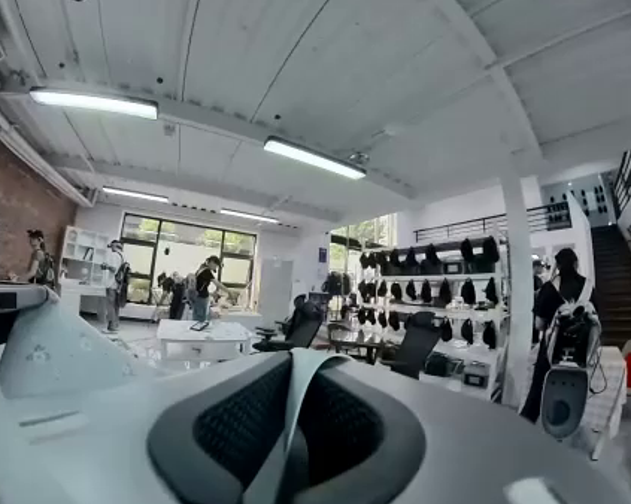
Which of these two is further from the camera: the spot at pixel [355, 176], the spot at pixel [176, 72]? the spot at pixel [355, 176]
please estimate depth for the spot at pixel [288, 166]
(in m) The camera is 3.05 metres from the spot at pixel [288, 166].
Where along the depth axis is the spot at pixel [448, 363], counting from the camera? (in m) 2.55 metres.
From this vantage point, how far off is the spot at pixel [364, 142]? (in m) About 2.40 metres from the camera.
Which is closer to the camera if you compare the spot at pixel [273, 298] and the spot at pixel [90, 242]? Closer: the spot at pixel [90, 242]
